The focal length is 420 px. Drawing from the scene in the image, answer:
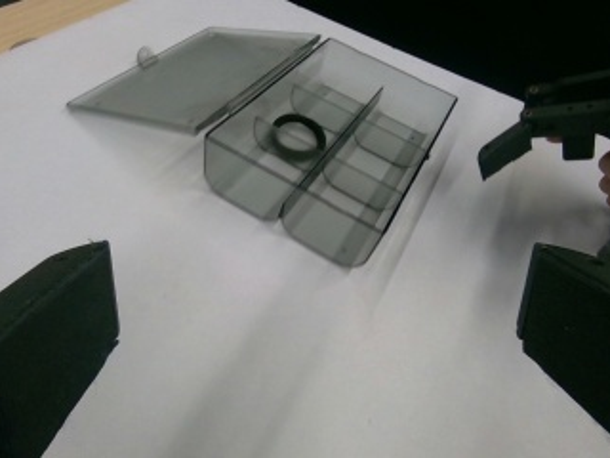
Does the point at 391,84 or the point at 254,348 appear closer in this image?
the point at 254,348

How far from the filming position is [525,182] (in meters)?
0.37

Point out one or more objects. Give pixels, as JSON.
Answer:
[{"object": "divider", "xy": [332, 144]}]

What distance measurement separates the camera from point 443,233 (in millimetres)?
307

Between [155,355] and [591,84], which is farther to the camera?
[591,84]

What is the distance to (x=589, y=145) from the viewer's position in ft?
0.93

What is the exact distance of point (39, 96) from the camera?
299 millimetres

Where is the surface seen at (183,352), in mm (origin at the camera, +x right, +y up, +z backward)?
(-63, -64, -211)

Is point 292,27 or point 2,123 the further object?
point 292,27

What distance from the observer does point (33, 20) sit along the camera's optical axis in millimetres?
399

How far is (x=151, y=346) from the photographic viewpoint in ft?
0.68

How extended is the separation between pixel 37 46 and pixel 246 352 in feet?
1.04

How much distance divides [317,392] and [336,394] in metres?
0.01

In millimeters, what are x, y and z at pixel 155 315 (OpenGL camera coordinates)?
(-81, -47, -218)

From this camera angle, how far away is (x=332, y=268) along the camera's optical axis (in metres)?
0.27

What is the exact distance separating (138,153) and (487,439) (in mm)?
276

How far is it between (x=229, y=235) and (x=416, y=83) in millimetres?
208

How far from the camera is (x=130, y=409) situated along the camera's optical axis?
7.42 inches
